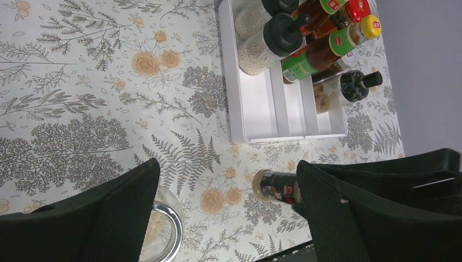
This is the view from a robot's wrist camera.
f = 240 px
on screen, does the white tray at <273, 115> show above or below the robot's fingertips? above
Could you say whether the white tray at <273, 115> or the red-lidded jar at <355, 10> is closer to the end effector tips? the white tray
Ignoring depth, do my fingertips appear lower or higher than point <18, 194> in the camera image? higher
